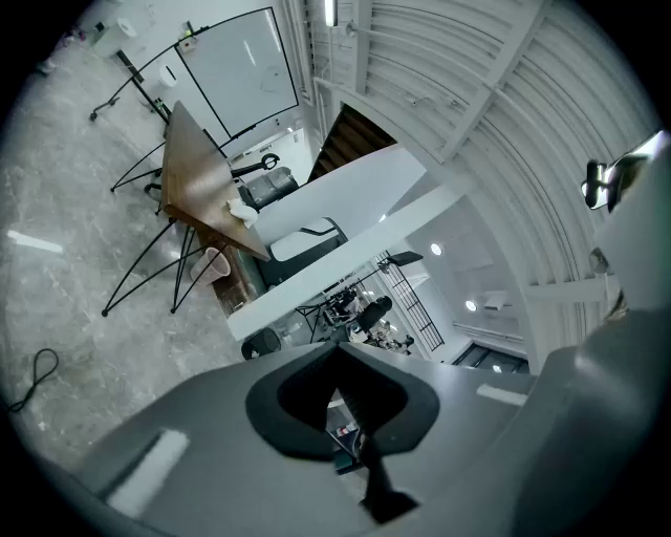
How far away does the surface at (x=402, y=212) sit from the point where this was shot (m)?
1.31 m

Identify whichever of the surface at (x=456, y=341) and the surface at (x=213, y=215) lies farther from the camera.
the surface at (x=456, y=341)

How far is the surface at (x=214, y=342) from me, looking through this camera (m)?
0.94 m

How far does the surface at (x=456, y=351) sit from the surface at (x=267, y=190) (m)?
10.12 m

From this vantage point, how far off is the surface at (x=456, y=351) (m)?
6.38 m

Please tell me whether the surface at (x=456, y=294) or the surface at (x=267, y=190) is farther from the camera.
the surface at (x=456, y=294)

what is distance between the surface at (x=456, y=341) and the surface at (x=213, y=215)
(Unit: m)
10.16 m

